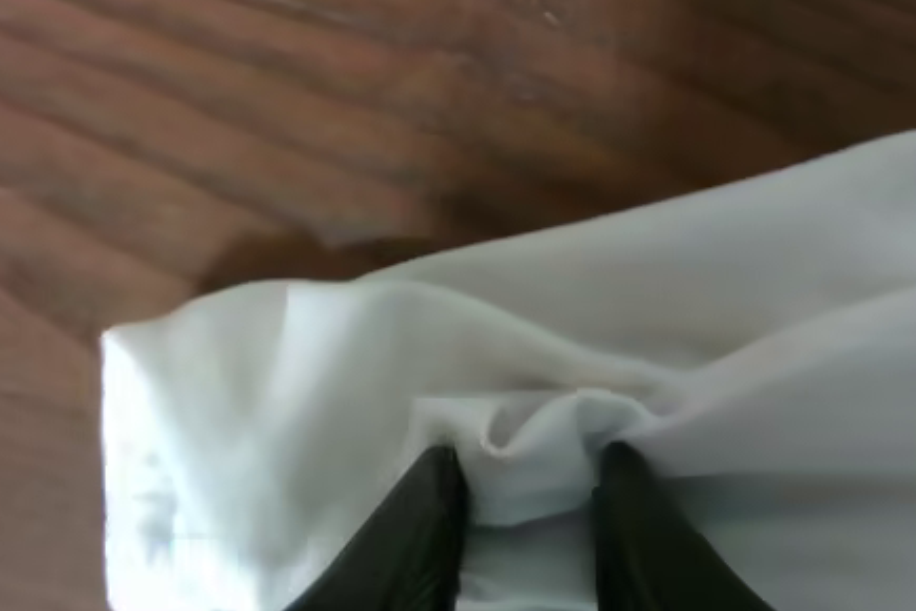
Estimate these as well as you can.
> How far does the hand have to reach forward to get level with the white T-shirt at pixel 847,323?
1.3 centimetres
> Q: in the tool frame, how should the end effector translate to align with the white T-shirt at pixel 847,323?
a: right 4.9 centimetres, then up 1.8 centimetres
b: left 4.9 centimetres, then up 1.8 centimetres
a
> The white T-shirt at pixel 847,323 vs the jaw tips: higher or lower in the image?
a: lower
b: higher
b
